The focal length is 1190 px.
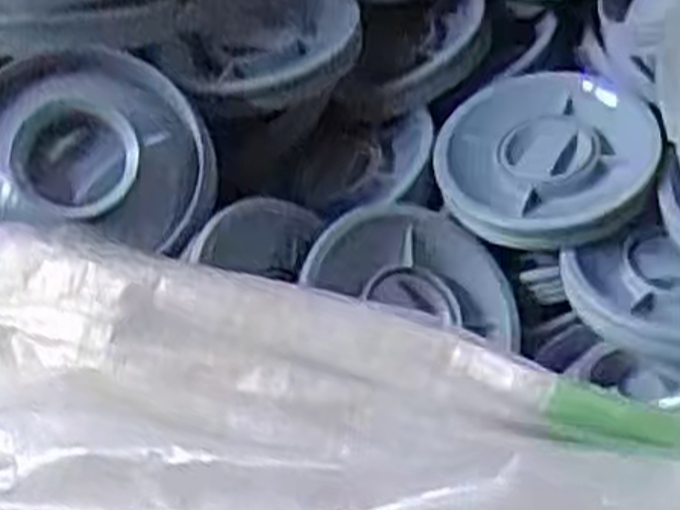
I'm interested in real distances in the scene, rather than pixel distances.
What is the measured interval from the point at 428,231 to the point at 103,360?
9.94 inches

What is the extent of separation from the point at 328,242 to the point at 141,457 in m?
0.320

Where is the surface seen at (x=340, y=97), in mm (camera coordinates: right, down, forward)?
(1, -100, 762)

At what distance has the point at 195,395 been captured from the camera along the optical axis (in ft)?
1.621

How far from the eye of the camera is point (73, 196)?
2.203ft

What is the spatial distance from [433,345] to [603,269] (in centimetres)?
21.0

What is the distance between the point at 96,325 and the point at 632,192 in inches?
13.39

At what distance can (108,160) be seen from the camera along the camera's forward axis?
0.665 metres

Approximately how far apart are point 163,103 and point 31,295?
17.3 cm

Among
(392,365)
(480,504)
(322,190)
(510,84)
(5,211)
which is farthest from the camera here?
(322,190)

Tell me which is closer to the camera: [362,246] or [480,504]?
[480,504]

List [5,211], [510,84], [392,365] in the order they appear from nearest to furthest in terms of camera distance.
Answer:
[392,365], [5,211], [510,84]

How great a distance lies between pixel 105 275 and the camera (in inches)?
21.25

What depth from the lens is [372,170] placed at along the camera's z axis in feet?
2.661

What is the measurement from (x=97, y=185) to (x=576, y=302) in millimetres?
289

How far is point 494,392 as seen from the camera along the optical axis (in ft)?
1.757

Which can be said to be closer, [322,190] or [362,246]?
[362,246]

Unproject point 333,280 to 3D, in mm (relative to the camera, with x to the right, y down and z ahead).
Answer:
(-4, 16, 744)

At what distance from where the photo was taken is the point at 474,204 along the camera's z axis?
72.6cm

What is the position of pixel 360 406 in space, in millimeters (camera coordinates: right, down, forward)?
(9, 65, 514)

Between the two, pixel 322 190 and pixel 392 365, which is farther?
pixel 322 190

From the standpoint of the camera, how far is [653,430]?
54.9 centimetres

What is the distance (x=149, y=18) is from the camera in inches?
30.39
